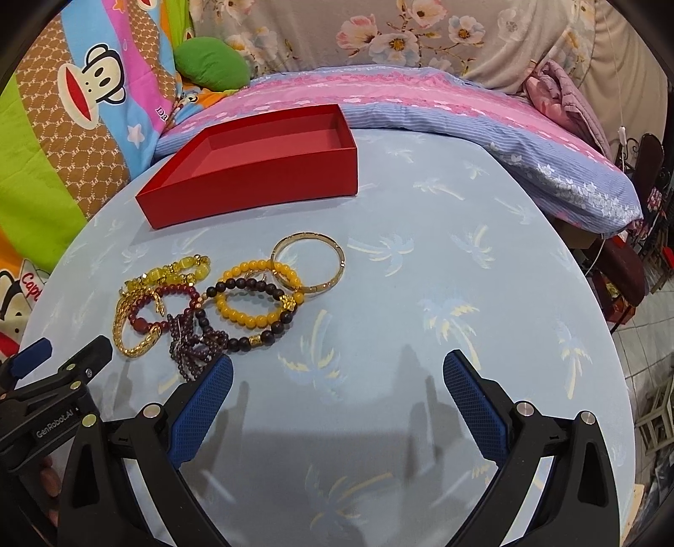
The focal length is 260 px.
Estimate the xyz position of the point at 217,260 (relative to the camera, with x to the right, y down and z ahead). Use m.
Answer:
(-0.103, -0.019, 0.204)

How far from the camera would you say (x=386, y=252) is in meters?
0.196

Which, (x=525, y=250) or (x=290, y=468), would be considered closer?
(x=290, y=468)

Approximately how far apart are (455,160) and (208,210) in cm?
31.3

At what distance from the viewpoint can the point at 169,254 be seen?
21.7 centimetres

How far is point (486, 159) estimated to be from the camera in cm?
31.5

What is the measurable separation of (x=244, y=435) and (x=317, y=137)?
40.5 centimetres

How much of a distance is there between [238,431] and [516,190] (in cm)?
36.8

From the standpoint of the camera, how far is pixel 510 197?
0.245 meters

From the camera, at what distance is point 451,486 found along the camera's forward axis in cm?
9.1

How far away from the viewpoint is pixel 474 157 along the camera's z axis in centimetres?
31.3

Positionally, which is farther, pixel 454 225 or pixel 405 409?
pixel 454 225

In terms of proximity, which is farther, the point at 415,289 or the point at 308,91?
the point at 308,91

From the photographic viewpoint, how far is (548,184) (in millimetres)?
355

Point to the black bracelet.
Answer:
(249,316)

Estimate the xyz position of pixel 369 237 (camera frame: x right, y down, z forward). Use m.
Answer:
(0.025, -0.036, 0.208)

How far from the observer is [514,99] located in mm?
714

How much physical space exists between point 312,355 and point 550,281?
0.200m
